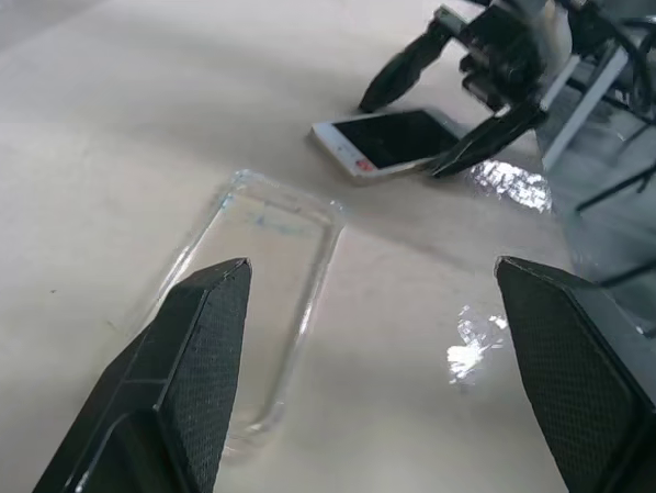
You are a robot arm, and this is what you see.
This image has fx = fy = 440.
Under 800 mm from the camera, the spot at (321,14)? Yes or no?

yes

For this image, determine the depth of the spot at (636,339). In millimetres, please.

approx. 63 mm

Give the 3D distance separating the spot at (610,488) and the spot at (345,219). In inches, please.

approx. 7 in

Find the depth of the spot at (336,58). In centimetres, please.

approx. 36 cm

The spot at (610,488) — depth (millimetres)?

approx. 61 mm

